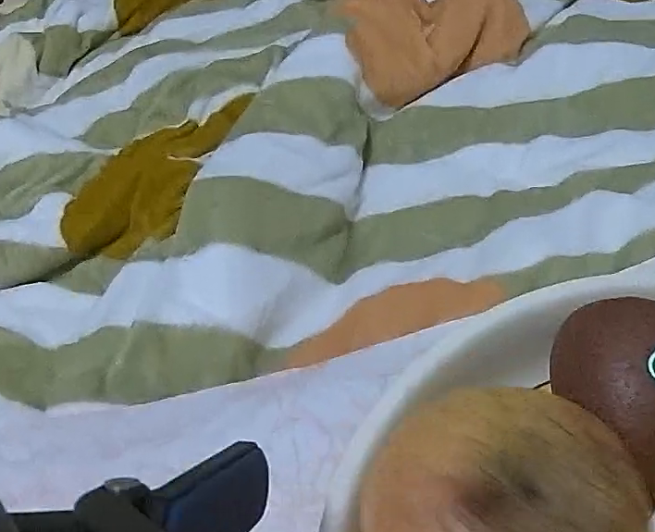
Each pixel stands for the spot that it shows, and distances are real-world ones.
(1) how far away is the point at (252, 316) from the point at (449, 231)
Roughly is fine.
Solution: ~0.18 m
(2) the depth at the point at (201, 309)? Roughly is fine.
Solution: ~0.48 m
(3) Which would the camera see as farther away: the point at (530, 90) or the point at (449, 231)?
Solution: The point at (530, 90)
